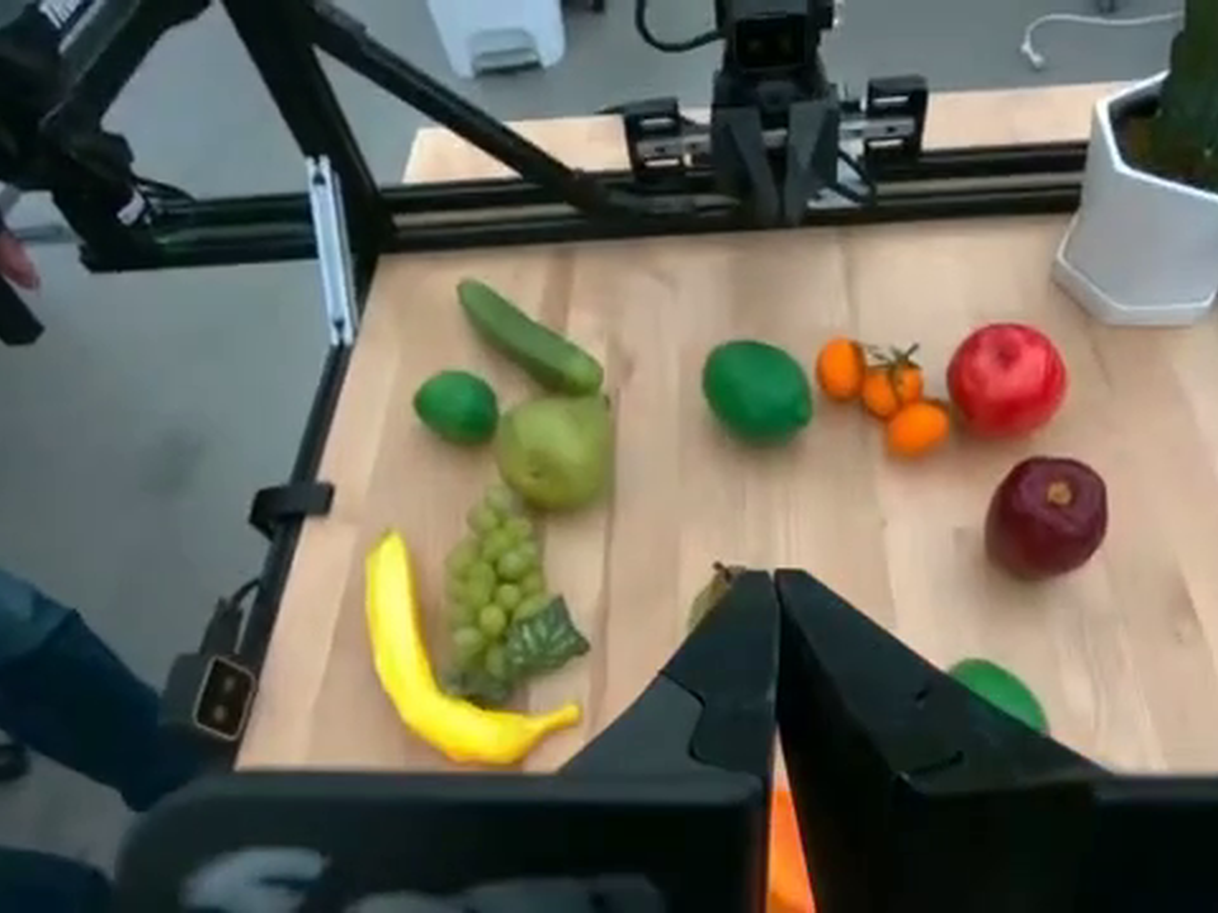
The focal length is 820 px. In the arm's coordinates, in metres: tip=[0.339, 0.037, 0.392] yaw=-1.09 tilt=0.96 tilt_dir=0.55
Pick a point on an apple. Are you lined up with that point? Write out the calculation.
Apple: pixel (1049, 505)
Going straight down, the gripper lands: below the image
Error right in the image ≈ 0.167 m
Error up in the image ≈ 0.204 m
Image right, in the arm's axes = (cos(yaw), sin(yaw)) = (cos(-1.09), sin(-1.09)) = (0.462, -0.887)
Image up, in the arm's axes = (-sin(yaw), cos(yaw)) = (0.887, 0.462)
Move = error right × image right + error up × image up = 0.167 × (0.462, -0.887) + 0.204 × (0.887, 0.462) = (0.258, -0.054) m
New position = tip + move = (0.339, 0.037) + (0.258, -0.054) = (0.597, -0.017) m
Distance to move = √(0.258² + (-0.054)²) = 0.264 m
Lined up (within 0.02 m)? 0.264 ≥ 0.02, so no
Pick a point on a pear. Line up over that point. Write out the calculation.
Pear: pixel (551, 445)
Going straight down, the gripper lands: below the image
Error right in the image ≈ -0.136 m
Error up in the image ≈ 0.269 m
Image right, in the arm's axes = (cos(yaw), sin(yaw)) = (cos(-1.09), sin(-1.09)) = (0.462, -0.887)
Image up, in the arm's axes = (-sin(yaw), cos(yaw)) = (0.887, 0.462)
Move = error right × image right + error up × image up = -0.136 × (0.462, -0.887) + 0.269 × (0.887, 0.462) = (0.176, 0.245) m
New position = tip + move = (0.339, 0.037) + (0.176, 0.245) = (0.515, 0.282) m
Distance to move = √(0.176² + 0.245²) = 0.302 m
Lined up before moving (within 0.02 m)? 0.302 ≥ 0.02, so no
